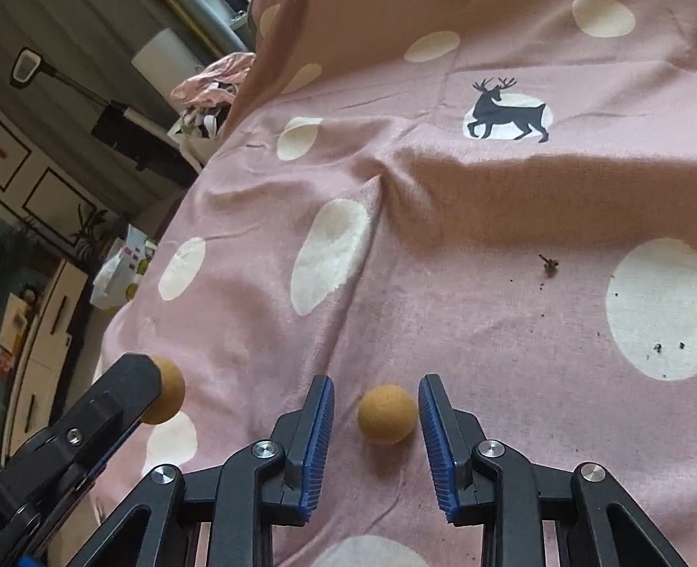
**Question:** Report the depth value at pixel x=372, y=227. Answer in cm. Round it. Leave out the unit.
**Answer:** 18

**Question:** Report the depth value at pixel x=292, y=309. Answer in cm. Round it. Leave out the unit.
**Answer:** 20

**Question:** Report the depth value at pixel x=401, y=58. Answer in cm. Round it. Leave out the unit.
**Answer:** 34

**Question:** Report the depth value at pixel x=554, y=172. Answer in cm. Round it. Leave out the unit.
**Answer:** 14

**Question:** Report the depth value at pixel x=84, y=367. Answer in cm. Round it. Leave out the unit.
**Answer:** 139

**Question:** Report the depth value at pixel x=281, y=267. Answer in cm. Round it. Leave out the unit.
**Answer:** 23

